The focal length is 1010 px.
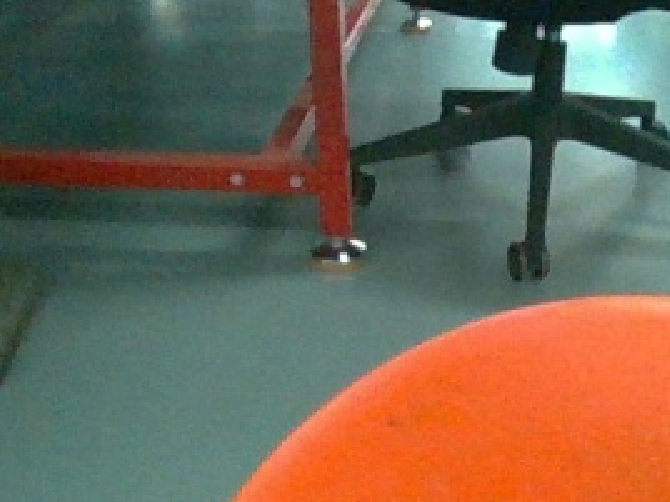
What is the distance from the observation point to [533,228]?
1.38 m

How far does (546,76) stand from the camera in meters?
1.57

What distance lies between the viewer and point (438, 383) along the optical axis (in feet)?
0.27

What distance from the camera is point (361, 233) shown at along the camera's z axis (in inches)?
61.55

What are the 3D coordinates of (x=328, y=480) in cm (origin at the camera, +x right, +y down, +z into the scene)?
(-0.1, 1.8, 7.9)

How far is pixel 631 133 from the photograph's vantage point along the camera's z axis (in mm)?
1555

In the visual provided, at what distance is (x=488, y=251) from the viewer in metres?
1.49

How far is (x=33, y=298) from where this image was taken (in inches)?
54.15

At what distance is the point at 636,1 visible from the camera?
1.22 m

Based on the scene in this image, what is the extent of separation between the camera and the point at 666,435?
0.08m
